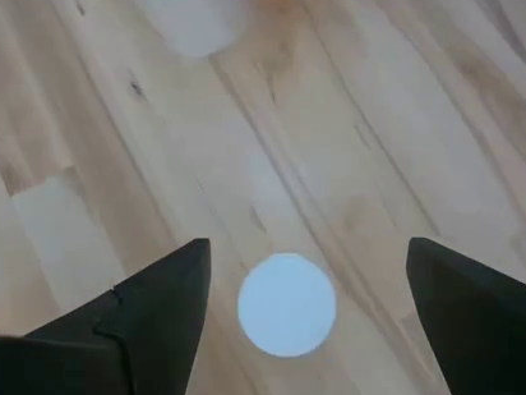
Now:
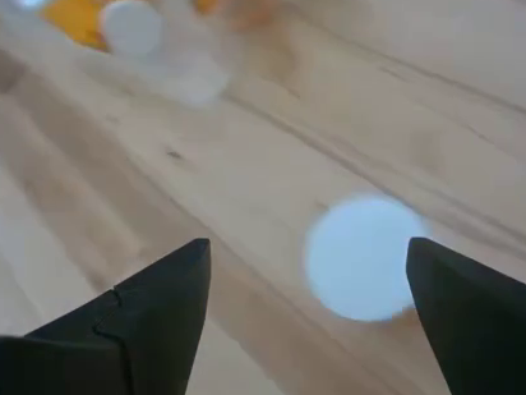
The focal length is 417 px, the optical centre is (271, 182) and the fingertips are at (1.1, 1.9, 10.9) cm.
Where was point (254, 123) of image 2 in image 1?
[227, 104]
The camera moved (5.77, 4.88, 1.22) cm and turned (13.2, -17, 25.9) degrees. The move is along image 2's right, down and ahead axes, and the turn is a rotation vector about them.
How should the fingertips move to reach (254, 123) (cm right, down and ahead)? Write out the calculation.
Match in image 1: (227, 104)
Lens distortion: small
With the camera's turn undone = (227, 104) rotated by (-13.2, 17, -25.9) degrees = (340, 197)
Parallax in x = 340 - 254 = 86 px
Pixels from centre = 340 - 271 = 69 px
Depth = (focal length · move right - pixels from centre · move ahead) / parallax = (417 · 5.77 - 69 · 1.22) / 86 = (2406.09 - 84.18) / 86 = 2321.91 / 86 = 27.0 cm
Right of the camera = (x - centre x) · depth / focal length = (254 - 271) · 27.0 / 417 = -1.1 cm
Down from the camera = (y - centre y) · depth / focal length = (123 - 182) · 27.0 / 417 = -3.8 cm
Offset = (right, down, depth) - fingertips = (-1.1, -3.8, 27.0) - (1.1, 1.9, 10.9) = (-2.2, -5.7, 16.1) cm
Would closing now pinch that exact spot? no
